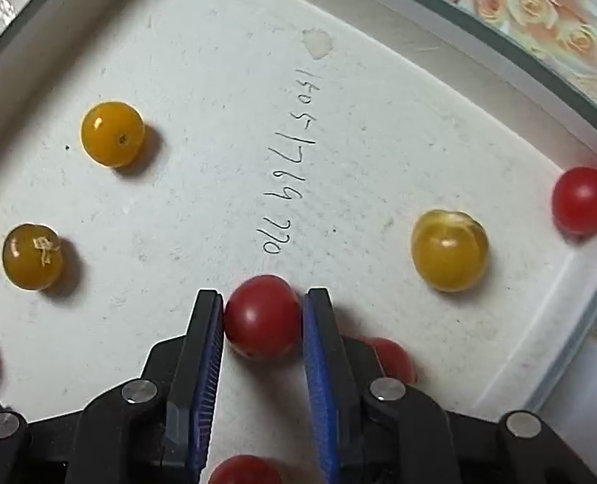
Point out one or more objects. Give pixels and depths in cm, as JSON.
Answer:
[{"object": "red tomato", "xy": [263, 317], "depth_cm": 11.7}, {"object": "shallow white tray", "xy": [388, 9], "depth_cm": 13.3}]

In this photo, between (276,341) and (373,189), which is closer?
(276,341)

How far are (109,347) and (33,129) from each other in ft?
0.306

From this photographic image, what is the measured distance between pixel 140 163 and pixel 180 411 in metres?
0.100

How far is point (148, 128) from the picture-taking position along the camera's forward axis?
0.151 meters

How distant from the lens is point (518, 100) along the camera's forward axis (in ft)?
0.417

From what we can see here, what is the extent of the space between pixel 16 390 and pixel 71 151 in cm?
9.5

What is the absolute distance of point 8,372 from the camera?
5.63 inches

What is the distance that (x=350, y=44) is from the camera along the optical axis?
0.492 feet

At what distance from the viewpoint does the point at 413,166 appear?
5.57 inches

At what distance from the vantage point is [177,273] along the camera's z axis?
0.468ft

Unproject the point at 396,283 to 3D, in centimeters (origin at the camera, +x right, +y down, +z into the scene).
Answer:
(3.0, 1.3, 13.7)

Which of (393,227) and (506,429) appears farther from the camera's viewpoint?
(393,227)

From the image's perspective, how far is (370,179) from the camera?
0.142 m

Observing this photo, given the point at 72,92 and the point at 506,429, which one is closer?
the point at 506,429

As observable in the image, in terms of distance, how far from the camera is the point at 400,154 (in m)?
0.142

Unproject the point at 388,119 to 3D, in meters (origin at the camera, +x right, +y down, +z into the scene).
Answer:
(0.030, -0.040, 0.145)

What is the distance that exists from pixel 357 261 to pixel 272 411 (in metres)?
0.053
